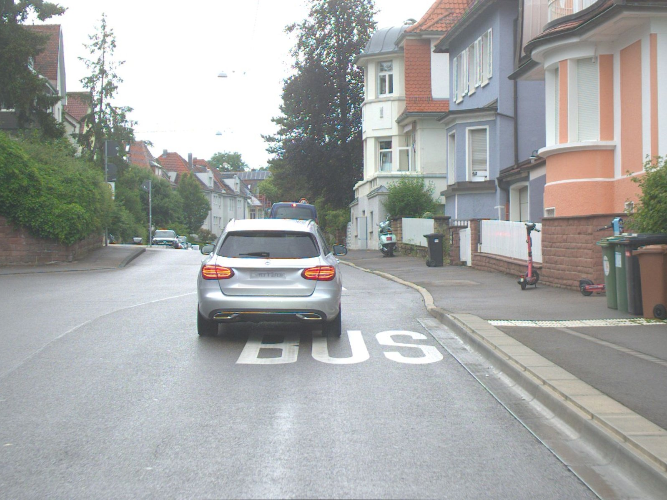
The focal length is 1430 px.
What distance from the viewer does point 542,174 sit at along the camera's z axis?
40090 mm

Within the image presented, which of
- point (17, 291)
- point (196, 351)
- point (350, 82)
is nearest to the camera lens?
point (196, 351)

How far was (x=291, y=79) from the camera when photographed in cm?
7271

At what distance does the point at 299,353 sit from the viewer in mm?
15651

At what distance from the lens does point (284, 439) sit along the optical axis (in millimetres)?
9853

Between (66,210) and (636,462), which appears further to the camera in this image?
(66,210)

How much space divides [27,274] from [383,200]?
28458 mm

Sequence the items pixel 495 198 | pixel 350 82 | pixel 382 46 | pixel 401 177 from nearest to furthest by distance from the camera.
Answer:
pixel 495 198 < pixel 401 177 < pixel 382 46 < pixel 350 82

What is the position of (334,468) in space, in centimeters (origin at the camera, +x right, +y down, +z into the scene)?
(0, 134, 884)

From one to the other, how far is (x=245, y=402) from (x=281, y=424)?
3.79ft

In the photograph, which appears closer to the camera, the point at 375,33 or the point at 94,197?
the point at 94,197

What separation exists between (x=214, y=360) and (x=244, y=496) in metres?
7.02

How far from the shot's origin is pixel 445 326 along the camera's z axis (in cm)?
1908

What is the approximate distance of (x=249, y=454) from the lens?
30.5 feet

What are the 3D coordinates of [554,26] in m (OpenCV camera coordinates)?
(5.65, -5.69, 36.59)

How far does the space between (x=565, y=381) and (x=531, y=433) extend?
1750 mm

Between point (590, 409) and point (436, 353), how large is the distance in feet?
18.2

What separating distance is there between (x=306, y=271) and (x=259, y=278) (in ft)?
1.78

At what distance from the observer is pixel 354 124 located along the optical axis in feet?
231

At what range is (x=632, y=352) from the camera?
1423 centimetres

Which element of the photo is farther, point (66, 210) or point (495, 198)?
point (495, 198)

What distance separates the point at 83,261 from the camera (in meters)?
39.4

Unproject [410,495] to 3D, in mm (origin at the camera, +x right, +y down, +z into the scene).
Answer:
(434, 1373, 8043)
